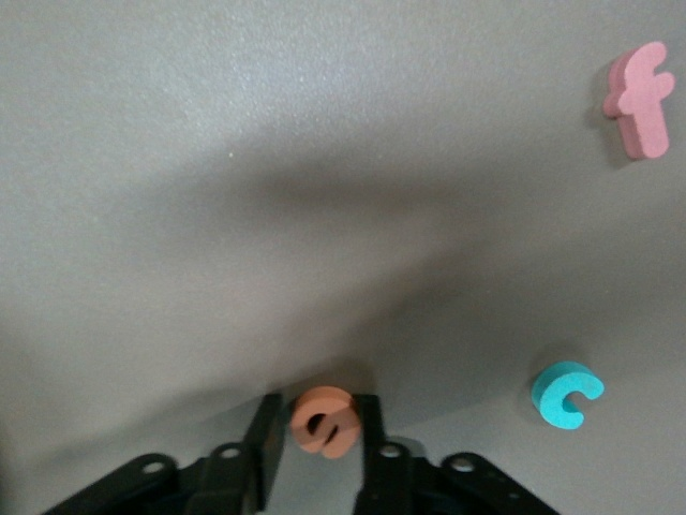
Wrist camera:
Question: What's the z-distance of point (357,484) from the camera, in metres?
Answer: 0.167 metres.

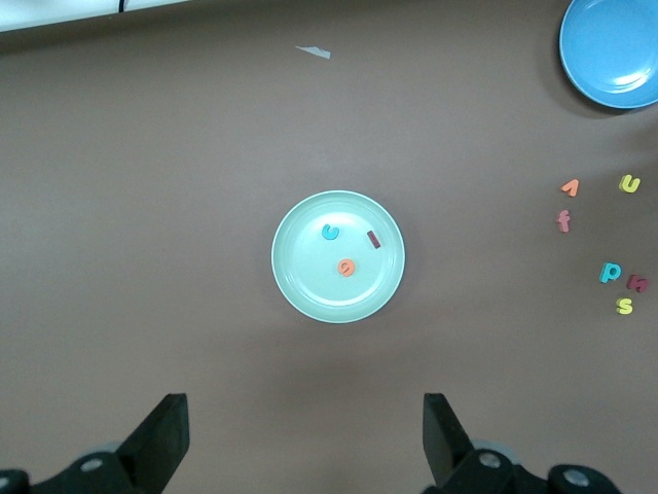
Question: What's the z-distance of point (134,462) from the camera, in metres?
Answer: 0.113 metres.

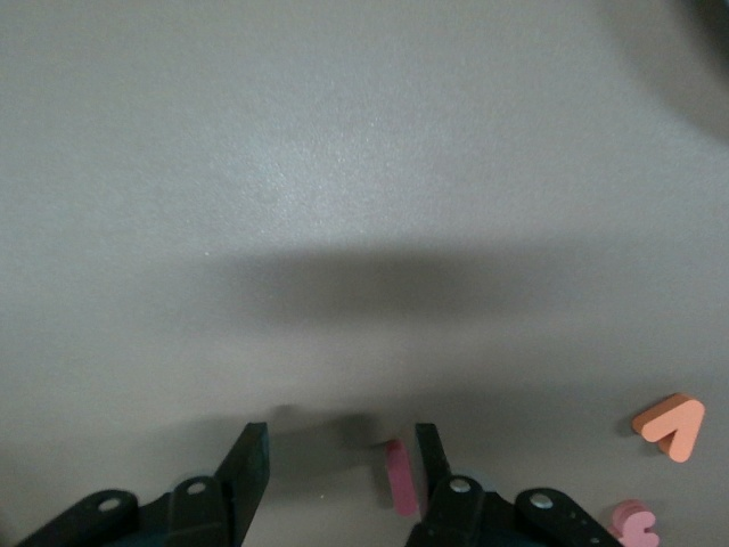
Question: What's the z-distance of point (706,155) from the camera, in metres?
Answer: 0.166 metres.

